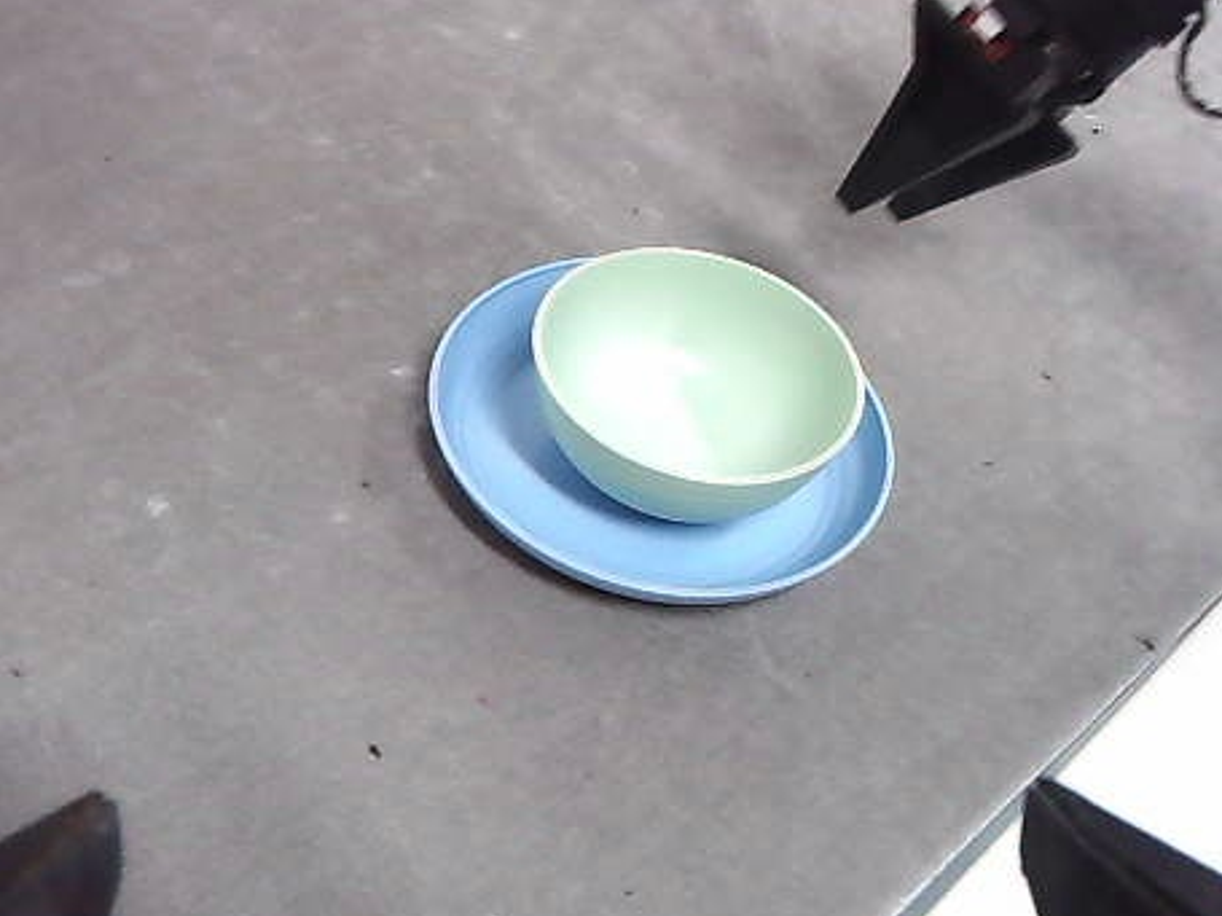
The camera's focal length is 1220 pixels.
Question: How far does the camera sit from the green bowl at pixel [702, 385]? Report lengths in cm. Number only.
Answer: 55.0

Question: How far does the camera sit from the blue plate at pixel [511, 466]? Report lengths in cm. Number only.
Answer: 50.6

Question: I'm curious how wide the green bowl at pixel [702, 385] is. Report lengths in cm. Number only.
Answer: 13.3

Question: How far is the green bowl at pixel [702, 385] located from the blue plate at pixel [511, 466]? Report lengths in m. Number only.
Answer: 0.102

